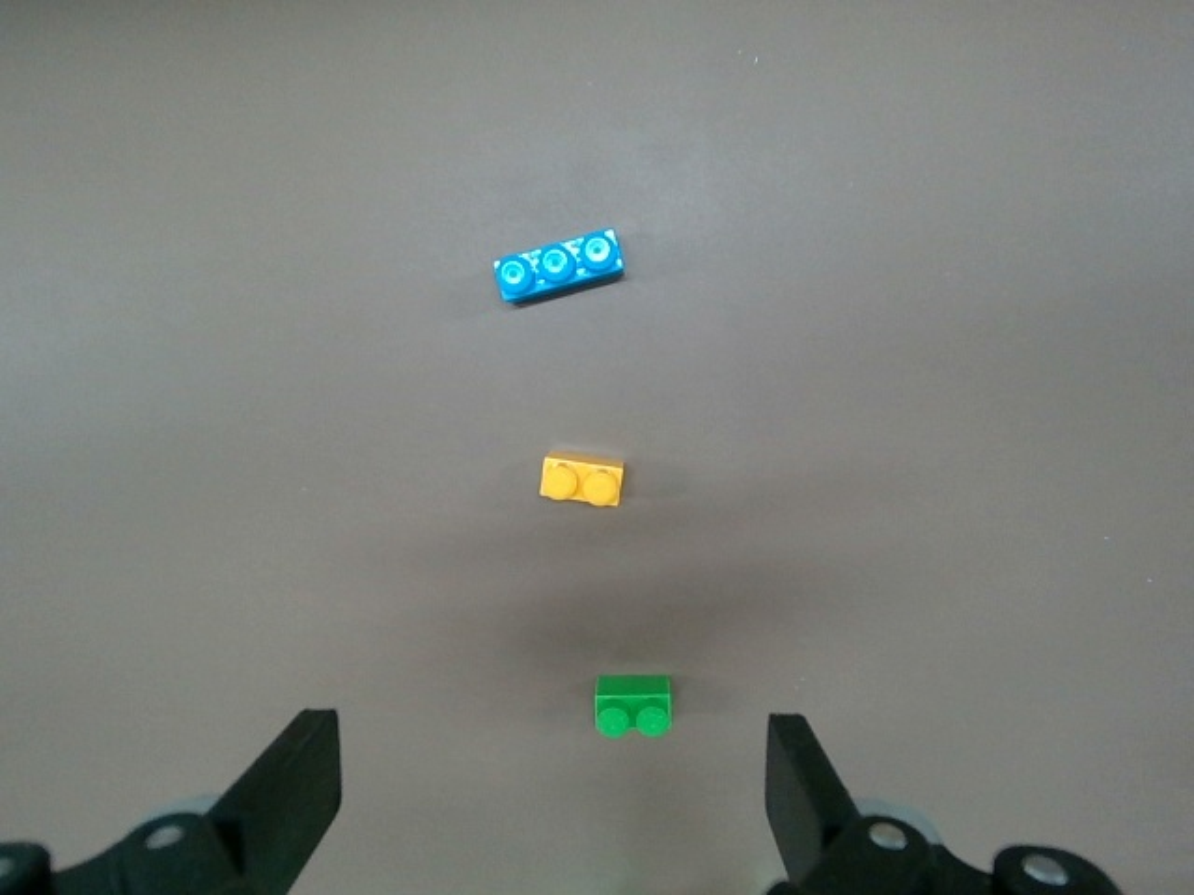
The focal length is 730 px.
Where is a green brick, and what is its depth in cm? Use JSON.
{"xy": [627, 700], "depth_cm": 59.8}
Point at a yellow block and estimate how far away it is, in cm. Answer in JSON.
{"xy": [573, 476], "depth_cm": 56.2}
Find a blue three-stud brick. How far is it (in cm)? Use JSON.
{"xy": [579, 261], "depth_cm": 53.4}
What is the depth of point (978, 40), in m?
0.539
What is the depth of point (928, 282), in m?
0.569
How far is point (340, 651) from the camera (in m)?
0.635
